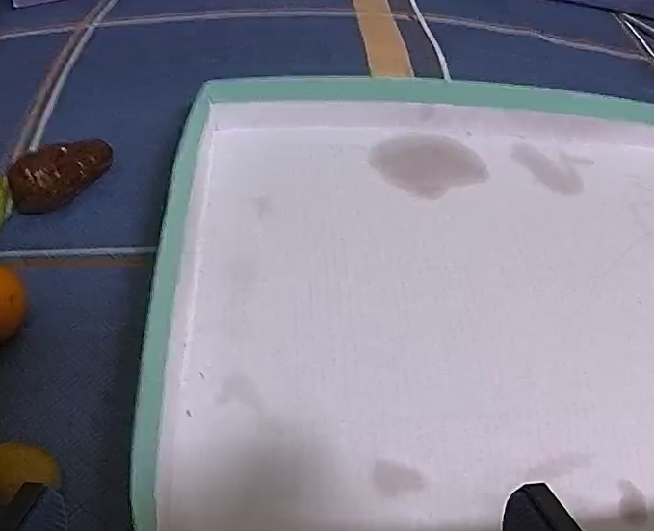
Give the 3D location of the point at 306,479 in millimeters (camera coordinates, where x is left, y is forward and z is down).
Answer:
(6, 190, 72)

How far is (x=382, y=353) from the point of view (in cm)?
22.3

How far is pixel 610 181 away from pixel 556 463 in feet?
0.565

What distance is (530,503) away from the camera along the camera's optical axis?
0.094 metres

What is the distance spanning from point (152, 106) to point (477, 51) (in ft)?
0.698

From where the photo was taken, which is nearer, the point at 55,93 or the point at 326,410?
the point at 326,410

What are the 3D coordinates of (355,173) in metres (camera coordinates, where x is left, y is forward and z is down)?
(-0.014, 0.288, -0.045)

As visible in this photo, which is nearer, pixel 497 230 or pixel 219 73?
pixel 497 230

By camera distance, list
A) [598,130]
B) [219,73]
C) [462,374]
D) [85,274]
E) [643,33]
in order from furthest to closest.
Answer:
[643,33]
[219,73]
[598,130]
[85,274]
[462,374]

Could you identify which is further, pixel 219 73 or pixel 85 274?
pixel 219 73

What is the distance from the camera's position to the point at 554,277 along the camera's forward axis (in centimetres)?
25.1

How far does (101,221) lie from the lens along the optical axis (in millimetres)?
267

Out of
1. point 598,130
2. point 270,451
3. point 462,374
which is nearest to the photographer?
point 270,451

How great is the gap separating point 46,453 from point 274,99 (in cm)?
20.4

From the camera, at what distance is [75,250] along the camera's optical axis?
0.255 metres

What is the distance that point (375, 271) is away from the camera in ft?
0.816

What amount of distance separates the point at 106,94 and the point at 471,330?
25.2 cm

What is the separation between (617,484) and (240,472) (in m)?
0.139

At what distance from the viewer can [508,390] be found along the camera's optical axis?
0.703 feet

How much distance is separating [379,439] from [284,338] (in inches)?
2.14

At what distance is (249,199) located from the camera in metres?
0.274

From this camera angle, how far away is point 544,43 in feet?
1.299

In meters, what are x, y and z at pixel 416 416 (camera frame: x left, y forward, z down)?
(-0.033, 0.207, 0.054)
